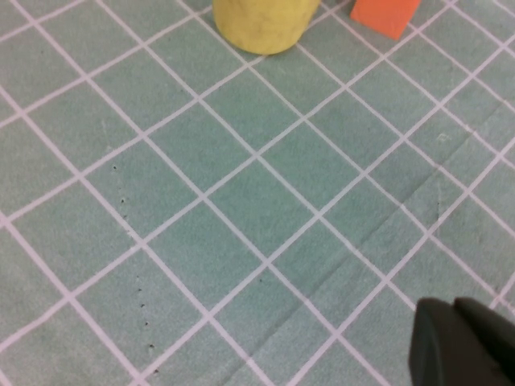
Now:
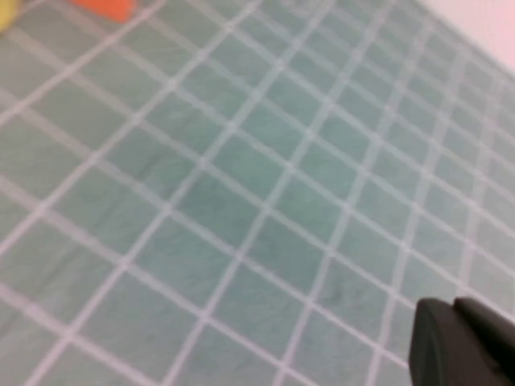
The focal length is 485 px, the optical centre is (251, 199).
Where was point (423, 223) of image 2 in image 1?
out of view
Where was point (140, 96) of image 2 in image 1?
[403, 116]
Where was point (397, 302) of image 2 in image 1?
out of view
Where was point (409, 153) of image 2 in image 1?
out of view
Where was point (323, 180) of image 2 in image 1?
out of view
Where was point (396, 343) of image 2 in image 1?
out of view
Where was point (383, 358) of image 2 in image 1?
out of view
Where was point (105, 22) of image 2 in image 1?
[379, 39]
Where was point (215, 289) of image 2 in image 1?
hidden
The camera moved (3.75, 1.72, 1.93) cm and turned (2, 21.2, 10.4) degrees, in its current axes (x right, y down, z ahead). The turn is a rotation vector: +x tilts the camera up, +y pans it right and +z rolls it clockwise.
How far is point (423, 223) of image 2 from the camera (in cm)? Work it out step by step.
In image 1: out of view, so can't triangulate
Depth by eye ≈ 35.5 cm
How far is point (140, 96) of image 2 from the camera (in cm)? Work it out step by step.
In image 1: (403, 116)
Lens distortion: small
Without the rotation = (403, 116) rotated by (-2, -21.2, -10.4) degrees = (204, 127)
Parallax in x = 204 − 140 = 64 px
Pixels from centre = 204 − 251 = -47 px
Depth = (focal length × move right − pixels from centre × move ahead) / parallax = (485 × 3.75 − (-47) × 1.93) / 64 = (1818.75 − (-90.71)) / 64 = 1909.46 / 64 = 29.8 cm
